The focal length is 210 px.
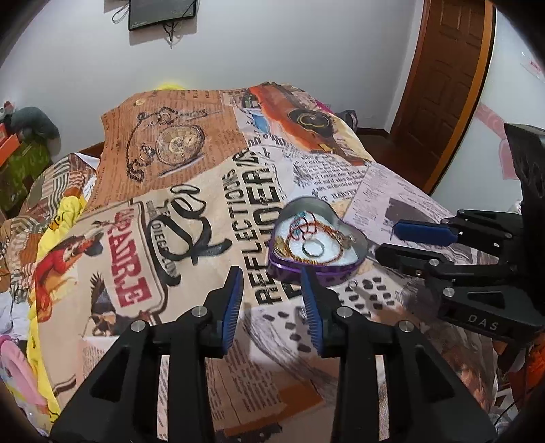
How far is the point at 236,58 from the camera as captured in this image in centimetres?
102.3

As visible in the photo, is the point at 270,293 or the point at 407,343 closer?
the point at 407,343

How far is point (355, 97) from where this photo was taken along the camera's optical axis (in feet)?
4.997

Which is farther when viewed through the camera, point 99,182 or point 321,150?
point 321,150

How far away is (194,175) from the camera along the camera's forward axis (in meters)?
0.408

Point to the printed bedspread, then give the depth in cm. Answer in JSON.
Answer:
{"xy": [143, 259], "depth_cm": 19.6}

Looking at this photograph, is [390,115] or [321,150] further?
[390,115]

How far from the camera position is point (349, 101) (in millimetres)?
1538

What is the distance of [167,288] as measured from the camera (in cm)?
18.6

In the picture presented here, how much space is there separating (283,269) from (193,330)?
116mm

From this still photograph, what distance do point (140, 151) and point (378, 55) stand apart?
1.915 m

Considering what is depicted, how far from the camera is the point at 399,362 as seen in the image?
50mm

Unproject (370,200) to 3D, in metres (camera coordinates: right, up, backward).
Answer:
(0.145, 0.029, -0.287)

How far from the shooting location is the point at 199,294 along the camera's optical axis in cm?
17.7

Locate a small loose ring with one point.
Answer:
(353, 285)

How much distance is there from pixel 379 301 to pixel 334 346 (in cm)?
14.4

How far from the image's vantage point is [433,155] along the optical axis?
1407mm

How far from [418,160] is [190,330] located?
2.168 metres

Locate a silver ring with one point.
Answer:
(313, 247)

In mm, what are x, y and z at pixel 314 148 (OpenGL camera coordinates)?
(117, 202, -563)
